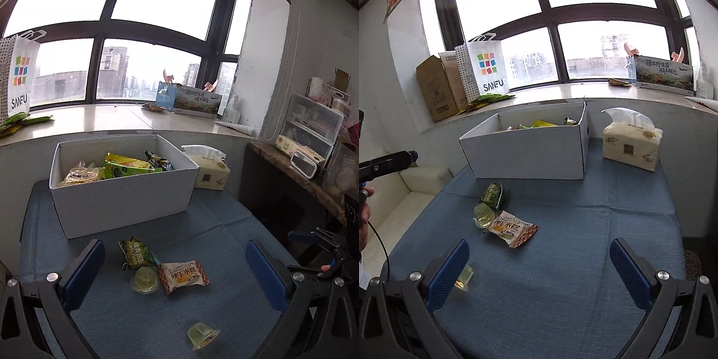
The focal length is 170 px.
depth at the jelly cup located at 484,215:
0.297 m.
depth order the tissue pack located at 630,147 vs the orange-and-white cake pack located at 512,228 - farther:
The tissue pack.
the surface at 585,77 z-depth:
0.875 m.
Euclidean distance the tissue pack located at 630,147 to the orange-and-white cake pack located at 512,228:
0.293 m.
